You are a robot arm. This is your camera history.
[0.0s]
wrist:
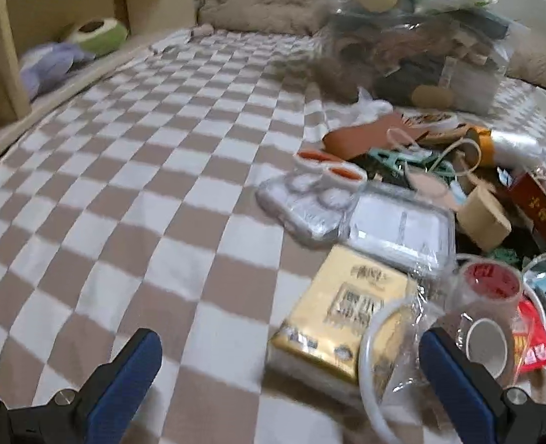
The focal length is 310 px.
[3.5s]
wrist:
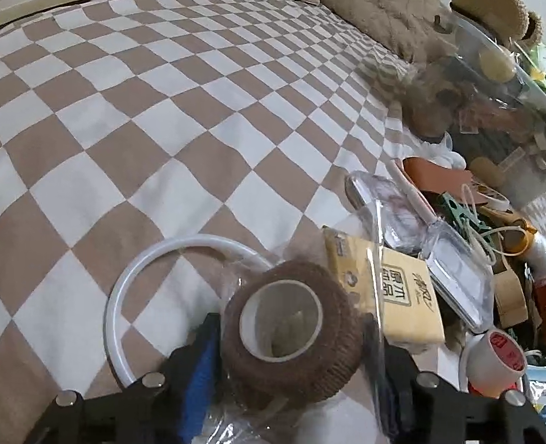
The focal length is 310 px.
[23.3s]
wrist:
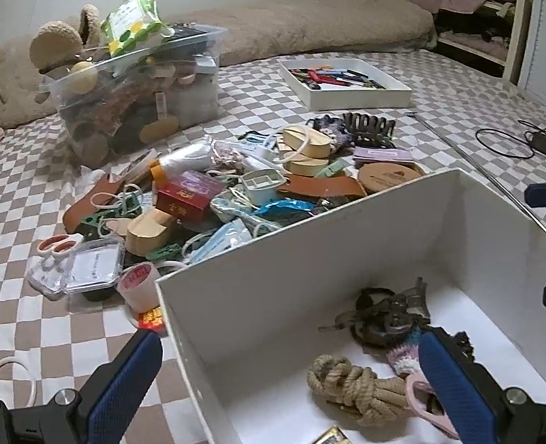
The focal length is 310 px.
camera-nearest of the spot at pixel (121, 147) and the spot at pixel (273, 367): spot at pixel (273, 367)
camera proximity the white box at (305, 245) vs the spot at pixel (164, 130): white box at (305, 245)
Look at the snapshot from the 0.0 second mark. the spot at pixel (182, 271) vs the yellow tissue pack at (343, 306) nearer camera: yellow tissue pack at (343, 306)
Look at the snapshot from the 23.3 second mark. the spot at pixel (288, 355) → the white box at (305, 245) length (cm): 9.9
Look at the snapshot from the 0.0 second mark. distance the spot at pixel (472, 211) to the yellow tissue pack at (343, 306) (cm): 12.3
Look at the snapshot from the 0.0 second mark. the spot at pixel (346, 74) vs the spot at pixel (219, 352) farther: spot at pixel (346, 74)
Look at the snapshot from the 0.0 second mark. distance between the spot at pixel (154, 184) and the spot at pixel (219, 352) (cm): 15.8
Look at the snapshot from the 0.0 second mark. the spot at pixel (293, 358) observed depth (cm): 11.9
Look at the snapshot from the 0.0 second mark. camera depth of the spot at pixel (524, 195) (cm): 17.4
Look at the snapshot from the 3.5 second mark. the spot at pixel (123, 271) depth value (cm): 11.1
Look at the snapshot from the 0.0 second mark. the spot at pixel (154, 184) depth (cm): 24.2
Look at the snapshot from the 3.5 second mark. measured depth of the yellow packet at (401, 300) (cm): 13.5
